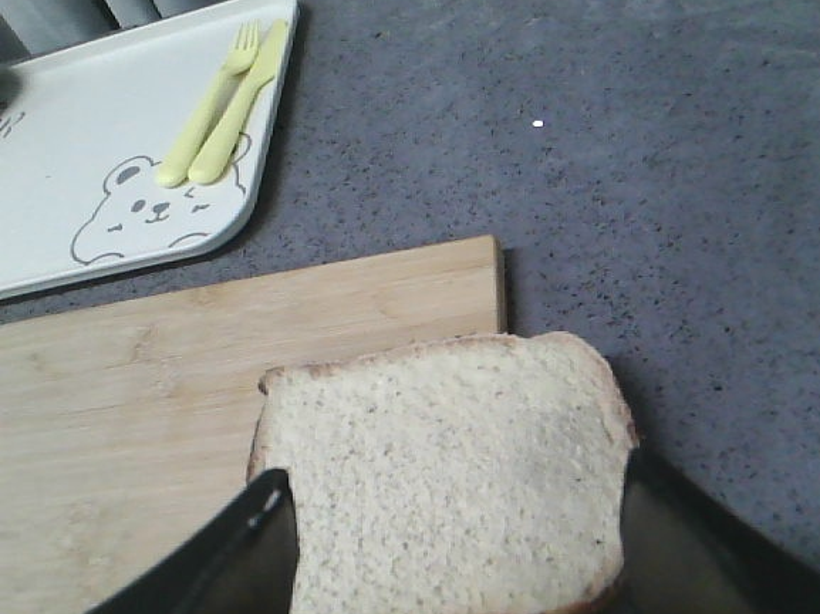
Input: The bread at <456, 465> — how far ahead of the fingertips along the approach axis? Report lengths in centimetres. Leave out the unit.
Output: 10.3
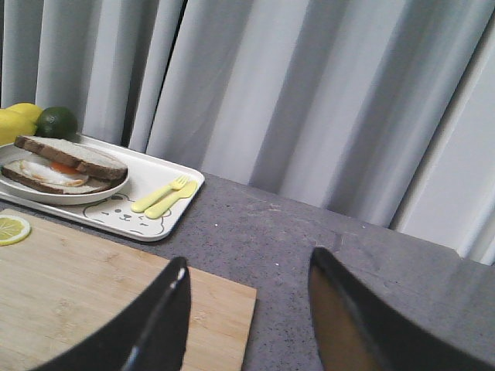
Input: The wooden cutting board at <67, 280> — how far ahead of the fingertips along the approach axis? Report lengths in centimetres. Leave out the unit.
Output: 23.2
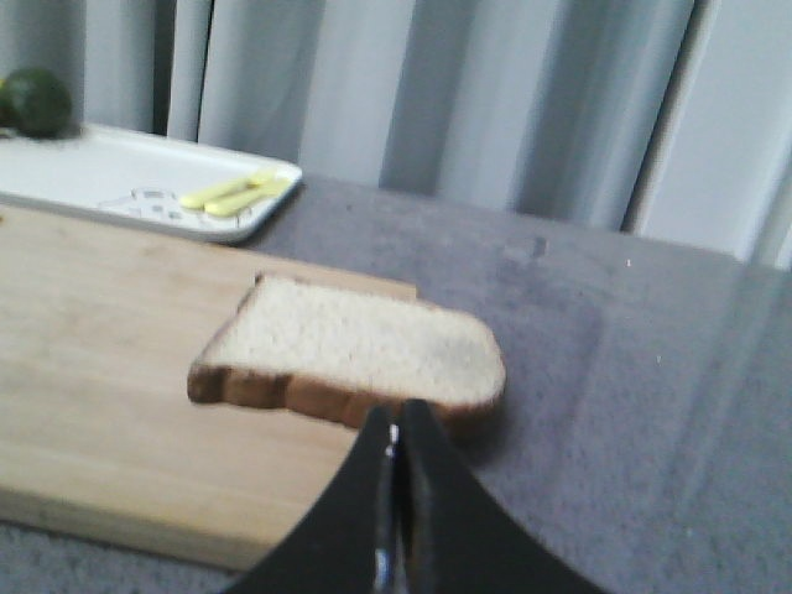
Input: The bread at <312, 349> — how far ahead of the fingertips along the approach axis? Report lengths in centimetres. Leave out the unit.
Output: 15.3
